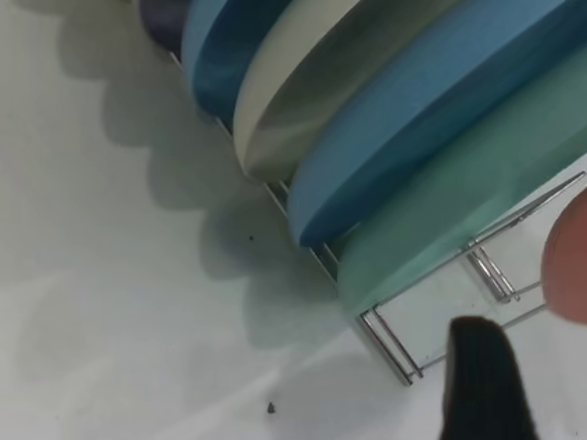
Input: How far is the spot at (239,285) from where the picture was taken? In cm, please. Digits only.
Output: 38.9
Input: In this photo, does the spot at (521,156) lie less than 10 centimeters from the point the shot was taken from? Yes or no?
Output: no
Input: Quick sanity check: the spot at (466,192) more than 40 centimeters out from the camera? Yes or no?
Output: no
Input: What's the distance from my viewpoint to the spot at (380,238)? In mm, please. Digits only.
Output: 303
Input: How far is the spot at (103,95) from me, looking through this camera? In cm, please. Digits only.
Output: 39.4
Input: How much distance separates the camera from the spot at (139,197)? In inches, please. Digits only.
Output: 15.1
